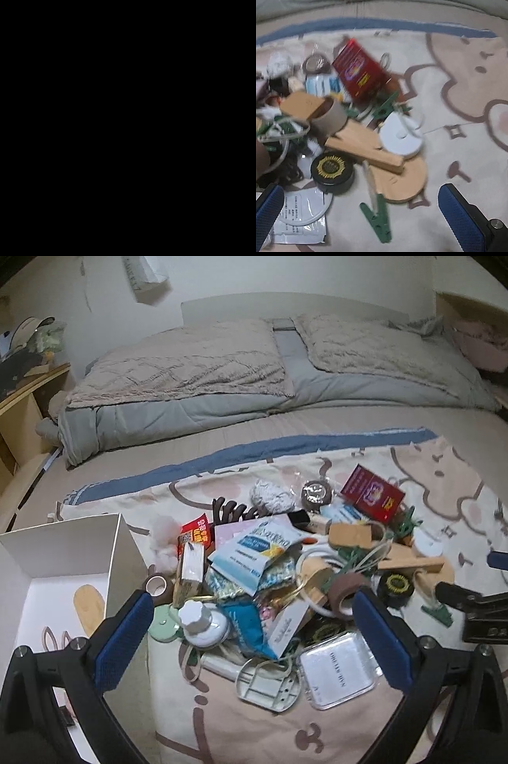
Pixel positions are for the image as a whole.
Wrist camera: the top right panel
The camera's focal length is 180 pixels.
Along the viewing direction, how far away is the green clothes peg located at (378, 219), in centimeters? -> around 16 cm
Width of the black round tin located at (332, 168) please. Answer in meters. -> around 0.04 m
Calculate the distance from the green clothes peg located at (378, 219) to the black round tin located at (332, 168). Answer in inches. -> around 3 in
